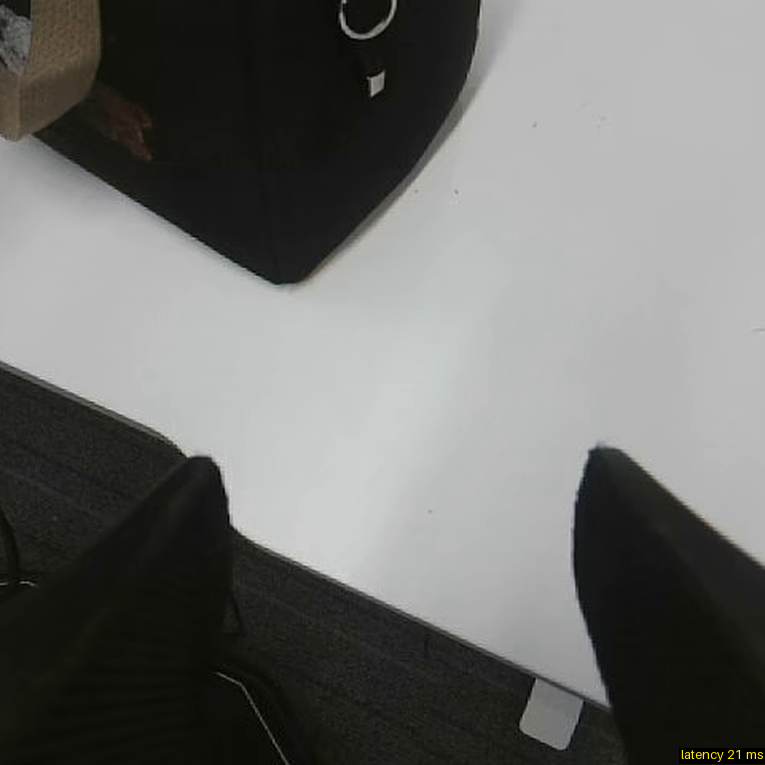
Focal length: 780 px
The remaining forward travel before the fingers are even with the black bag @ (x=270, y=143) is 8.9 inches.
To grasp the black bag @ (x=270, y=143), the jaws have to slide left.
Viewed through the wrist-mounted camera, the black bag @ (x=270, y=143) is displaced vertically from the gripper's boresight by 0.8 inches up.
